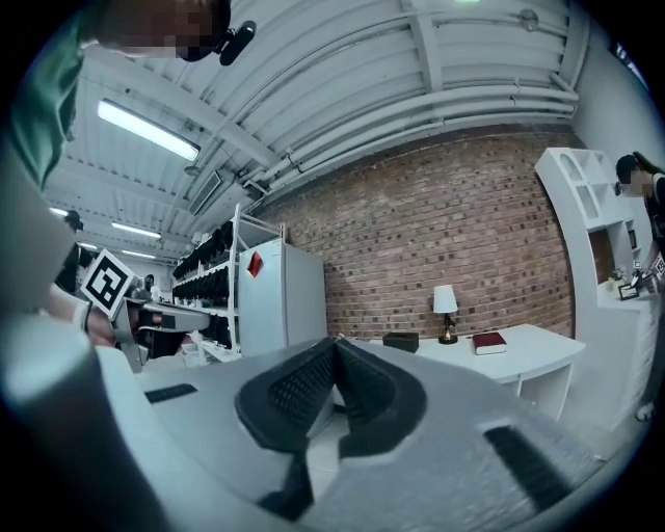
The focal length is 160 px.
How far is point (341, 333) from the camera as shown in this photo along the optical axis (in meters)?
1.308

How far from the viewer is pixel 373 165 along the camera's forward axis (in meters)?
1.401

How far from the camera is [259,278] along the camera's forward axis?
100.7 cm

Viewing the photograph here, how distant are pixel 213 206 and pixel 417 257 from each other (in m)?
2.791

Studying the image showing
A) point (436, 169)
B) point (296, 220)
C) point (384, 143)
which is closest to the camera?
point (436, 169)

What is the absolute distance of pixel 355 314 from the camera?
127.4 cm

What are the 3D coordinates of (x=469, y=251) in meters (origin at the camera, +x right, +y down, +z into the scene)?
(0.945, -0.076, 0.932)

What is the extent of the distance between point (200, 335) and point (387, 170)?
2656mm

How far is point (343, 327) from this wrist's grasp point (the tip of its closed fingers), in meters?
1.308

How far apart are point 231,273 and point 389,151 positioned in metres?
1.841

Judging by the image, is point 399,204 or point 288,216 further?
point 288,216

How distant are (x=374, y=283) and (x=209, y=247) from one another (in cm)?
161.3

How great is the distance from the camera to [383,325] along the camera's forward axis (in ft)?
3.779

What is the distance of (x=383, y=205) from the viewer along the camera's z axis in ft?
4.247

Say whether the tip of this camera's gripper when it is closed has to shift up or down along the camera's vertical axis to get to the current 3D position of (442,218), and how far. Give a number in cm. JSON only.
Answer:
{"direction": "up", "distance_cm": 39.0}

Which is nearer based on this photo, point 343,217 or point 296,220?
point 343,217

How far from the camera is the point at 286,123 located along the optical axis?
4.279 feet

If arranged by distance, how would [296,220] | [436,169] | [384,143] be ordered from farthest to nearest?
[296,220] > [384,143] > [436,169]

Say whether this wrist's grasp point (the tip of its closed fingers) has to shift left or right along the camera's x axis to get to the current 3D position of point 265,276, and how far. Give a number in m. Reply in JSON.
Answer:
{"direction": "left", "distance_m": 0.463}

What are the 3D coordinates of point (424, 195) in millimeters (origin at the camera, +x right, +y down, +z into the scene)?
(716, -548, 1138)

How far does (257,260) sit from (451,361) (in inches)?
50.46

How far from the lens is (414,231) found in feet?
3.766

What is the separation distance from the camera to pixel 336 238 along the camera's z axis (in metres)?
1.478

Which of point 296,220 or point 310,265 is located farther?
point 296,220

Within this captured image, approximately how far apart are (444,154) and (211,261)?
101.55 inches

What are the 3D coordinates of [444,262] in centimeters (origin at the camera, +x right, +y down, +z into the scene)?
(77.7, -0.2, 101.4)

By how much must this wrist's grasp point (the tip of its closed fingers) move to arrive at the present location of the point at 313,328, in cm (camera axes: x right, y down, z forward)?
(-17.2, 44.7, 102.0)
